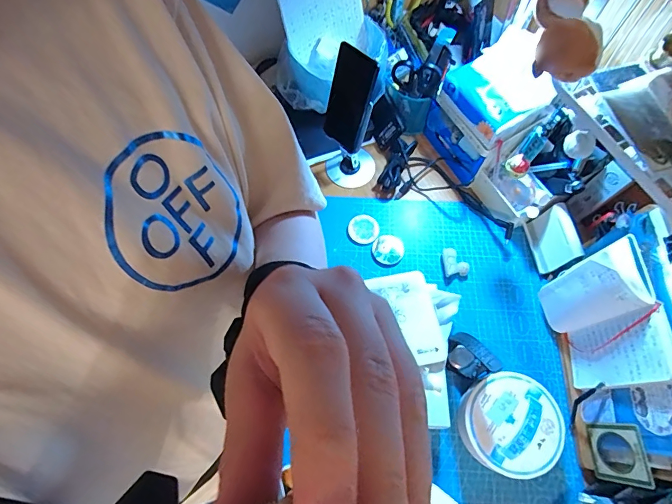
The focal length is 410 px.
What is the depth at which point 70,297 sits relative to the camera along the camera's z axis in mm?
207

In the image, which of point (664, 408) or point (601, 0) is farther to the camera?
point (664, 408)

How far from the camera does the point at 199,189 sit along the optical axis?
0.247 metres

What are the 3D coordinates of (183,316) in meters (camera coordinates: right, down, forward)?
(-0.100, 0.043, 0.268)

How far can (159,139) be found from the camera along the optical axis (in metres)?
0.224

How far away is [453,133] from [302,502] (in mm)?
783

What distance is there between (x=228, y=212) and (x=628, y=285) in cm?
53.1

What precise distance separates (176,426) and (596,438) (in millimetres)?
627

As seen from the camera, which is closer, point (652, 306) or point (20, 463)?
point (20, 463)

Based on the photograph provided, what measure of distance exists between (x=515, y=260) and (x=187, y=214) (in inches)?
26.33

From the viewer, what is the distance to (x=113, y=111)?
0.204 m

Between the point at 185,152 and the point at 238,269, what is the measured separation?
0.083 m

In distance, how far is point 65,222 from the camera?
191mm

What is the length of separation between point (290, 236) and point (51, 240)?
0.565 ft

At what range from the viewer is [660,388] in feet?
1.684

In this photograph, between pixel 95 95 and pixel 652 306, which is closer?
pixel 95 95

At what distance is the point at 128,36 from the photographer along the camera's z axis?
8.08 inches

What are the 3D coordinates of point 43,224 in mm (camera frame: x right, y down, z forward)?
(-134, -12, 185)

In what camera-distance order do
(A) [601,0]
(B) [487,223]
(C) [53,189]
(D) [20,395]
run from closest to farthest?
(C) [53,189] → (D) [20,395] → (A) [601,0] → (B) [487,223]

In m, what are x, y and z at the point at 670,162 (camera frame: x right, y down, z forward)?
(0.329, -0.088, 0.402)

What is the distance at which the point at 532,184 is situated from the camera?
71.7cm

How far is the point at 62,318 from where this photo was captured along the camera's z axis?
0.201 metres

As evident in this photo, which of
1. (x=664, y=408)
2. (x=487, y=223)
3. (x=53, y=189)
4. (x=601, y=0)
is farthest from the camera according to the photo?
(x=487, y=223)
